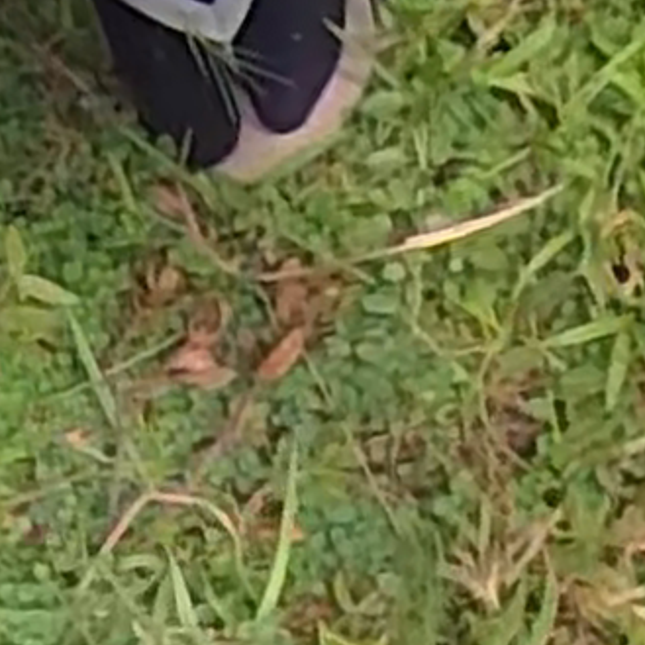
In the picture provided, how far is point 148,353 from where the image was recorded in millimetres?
549

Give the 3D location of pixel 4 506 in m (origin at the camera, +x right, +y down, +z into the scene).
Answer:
(-0.115, 0.067, 0.527)

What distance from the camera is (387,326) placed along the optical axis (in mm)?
569

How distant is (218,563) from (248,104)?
0.578 ft

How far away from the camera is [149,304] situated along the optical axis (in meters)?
0.55

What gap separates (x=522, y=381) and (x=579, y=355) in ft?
0.08

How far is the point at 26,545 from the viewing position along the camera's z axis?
52.9cm

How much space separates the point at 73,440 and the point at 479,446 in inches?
5.99

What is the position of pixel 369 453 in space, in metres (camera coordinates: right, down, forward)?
(0.018, 0.050, 0.561)

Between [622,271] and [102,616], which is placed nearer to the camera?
[102,616]

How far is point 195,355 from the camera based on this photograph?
0.53 metres

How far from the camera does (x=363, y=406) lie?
564mm

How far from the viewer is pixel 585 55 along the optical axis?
59.3cm

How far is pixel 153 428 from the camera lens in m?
0.55

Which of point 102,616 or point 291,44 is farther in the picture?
point 291,44

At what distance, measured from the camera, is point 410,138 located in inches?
22.95

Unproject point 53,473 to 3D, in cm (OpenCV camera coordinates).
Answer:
(-9.8, 5.5, 53.5)

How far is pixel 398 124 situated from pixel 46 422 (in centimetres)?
17.8

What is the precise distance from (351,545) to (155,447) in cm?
8.2

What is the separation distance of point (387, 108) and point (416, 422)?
0.12 meters

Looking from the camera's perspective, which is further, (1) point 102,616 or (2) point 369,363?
(2) point 369,363
